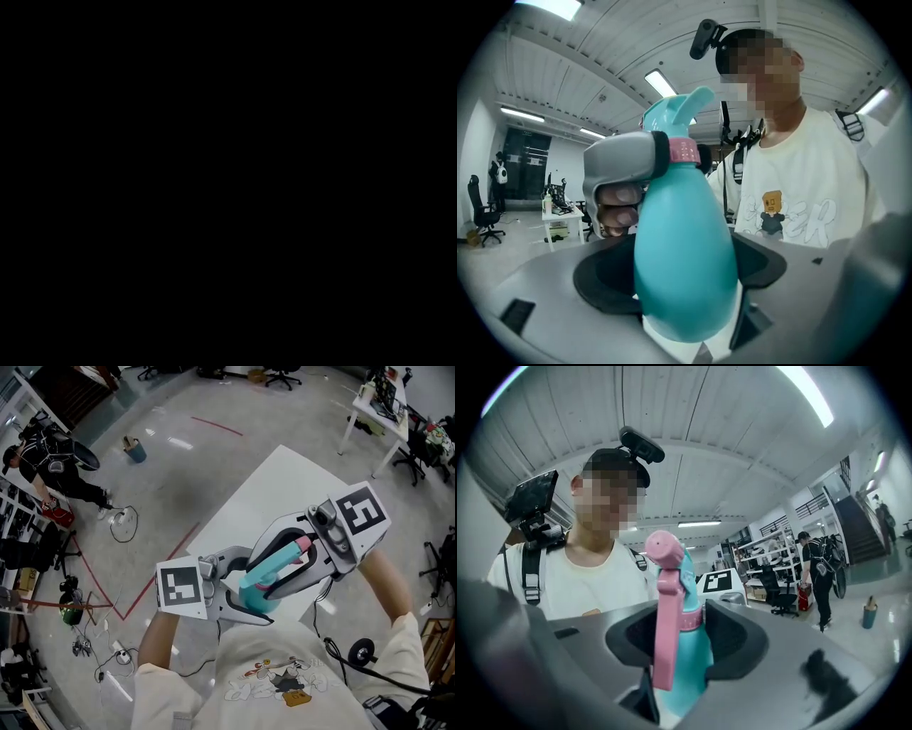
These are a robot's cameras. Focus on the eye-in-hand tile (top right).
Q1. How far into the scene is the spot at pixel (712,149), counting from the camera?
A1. 3.08 m

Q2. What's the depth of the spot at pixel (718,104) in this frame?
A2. 1.85 m

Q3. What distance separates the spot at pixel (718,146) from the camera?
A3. 3.01 m

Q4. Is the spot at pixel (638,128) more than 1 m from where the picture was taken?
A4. yes

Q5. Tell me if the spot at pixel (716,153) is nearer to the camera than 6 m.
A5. yes

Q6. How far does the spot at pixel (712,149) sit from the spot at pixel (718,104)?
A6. 1.37 m

